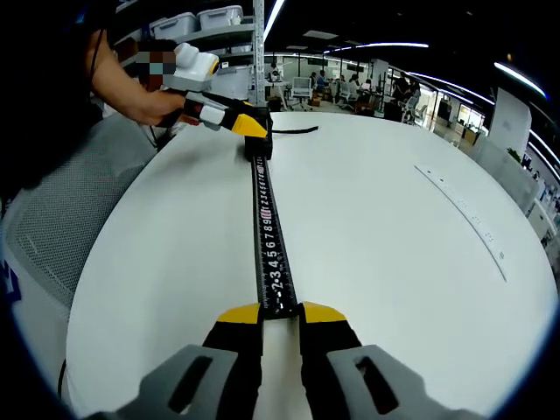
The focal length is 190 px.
Relative to the camera, the blade at (265,228) sits at a depth of 173mm.
From where the picture was taken, pixel (227,199) is about 222mm away.
From the viewpoint of this photo, pixel (318,181) is 249mm away.
Pixel (209,163) sits 300mm from the camera.
Measured from the camera, pixel (366,135) is 430mm away.
Checking pixel (232,299) against pixel (141,235), the one with less depth is pixel (232,299).
The distance from the camera to pixel (333,282) is 141mm.
